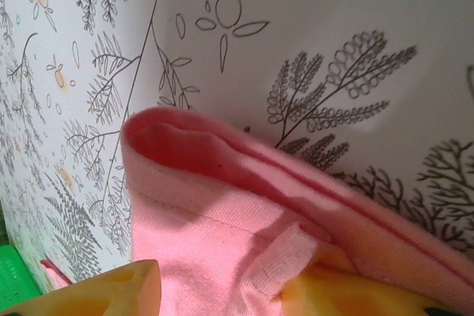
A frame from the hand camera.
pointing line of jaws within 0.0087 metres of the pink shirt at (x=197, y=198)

No.

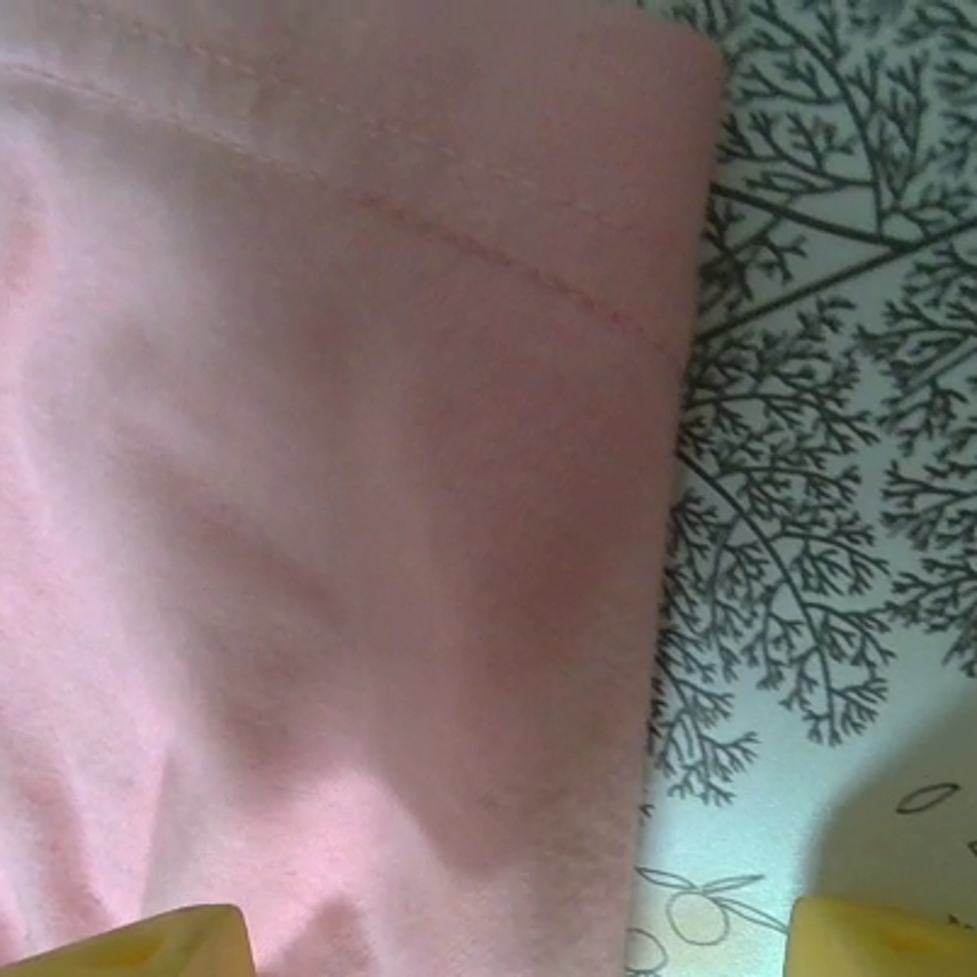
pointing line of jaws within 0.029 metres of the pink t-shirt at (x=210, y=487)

No.

